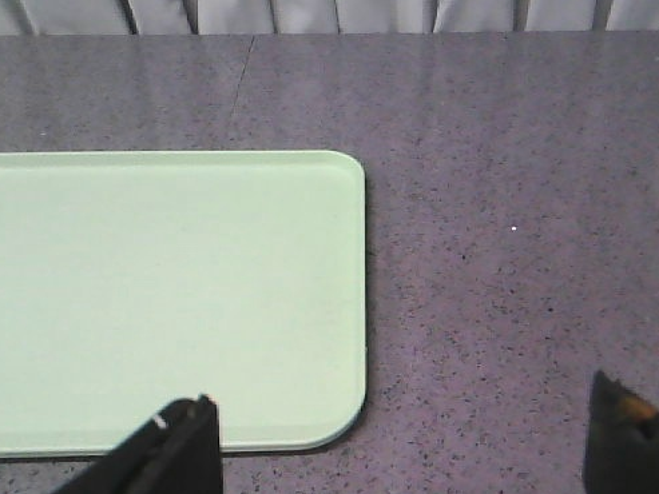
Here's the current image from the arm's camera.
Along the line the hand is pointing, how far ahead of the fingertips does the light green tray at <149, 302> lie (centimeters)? 28.1
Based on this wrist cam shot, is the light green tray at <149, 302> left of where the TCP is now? Yes.
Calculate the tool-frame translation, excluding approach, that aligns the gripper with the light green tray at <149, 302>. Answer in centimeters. left by 15.4 / down by 9.9
